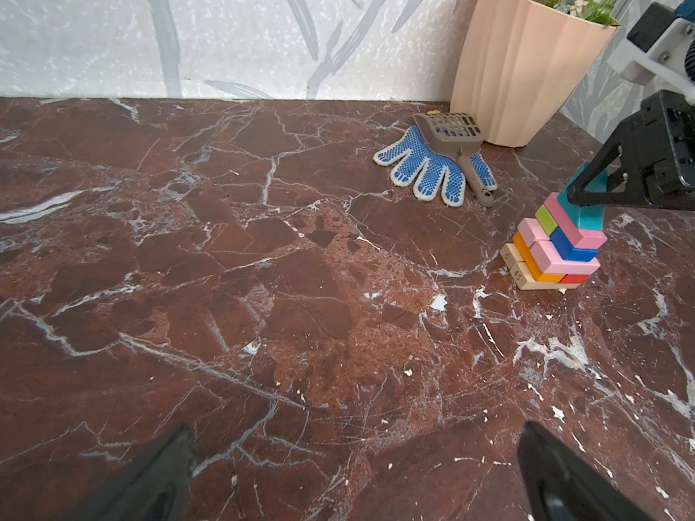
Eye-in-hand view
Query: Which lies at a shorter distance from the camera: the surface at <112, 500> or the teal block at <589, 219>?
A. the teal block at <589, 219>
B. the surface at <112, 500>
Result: B
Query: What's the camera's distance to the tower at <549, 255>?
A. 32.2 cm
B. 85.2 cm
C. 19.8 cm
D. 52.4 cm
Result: A
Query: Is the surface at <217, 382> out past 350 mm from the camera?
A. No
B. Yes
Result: A
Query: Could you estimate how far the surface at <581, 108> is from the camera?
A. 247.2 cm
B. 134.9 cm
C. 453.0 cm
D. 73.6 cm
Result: D
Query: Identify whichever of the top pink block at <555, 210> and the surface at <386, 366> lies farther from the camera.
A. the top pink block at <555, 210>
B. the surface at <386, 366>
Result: A
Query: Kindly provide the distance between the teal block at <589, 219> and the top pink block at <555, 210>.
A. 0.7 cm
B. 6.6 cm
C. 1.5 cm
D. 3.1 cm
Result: D
